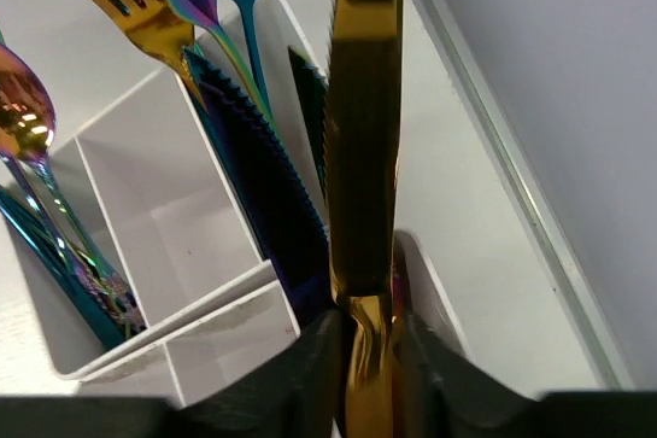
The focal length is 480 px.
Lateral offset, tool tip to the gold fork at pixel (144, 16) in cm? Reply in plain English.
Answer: 8.0cm left, more or less.
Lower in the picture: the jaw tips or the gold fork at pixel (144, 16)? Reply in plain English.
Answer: The jaw tips are lower in the picture.
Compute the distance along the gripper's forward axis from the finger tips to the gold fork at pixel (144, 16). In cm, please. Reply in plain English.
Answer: That'd be 9.1cm.
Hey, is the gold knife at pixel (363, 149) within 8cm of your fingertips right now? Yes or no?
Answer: Yes.
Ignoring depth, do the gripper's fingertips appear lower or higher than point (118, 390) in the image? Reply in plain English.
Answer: In the image, the gripper's fingertips appear higher than point (118, 390).
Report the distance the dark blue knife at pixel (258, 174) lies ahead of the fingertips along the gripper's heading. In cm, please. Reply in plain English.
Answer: Something like 3.4cm.
